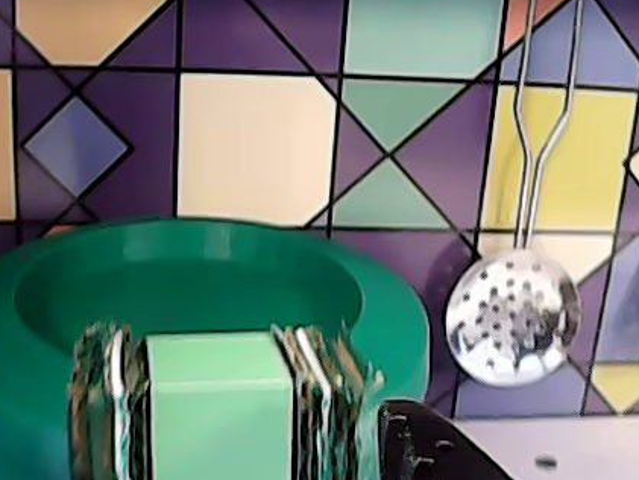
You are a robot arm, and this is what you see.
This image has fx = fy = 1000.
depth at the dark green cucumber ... not visible
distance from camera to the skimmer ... 33.4 cm
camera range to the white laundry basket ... not found
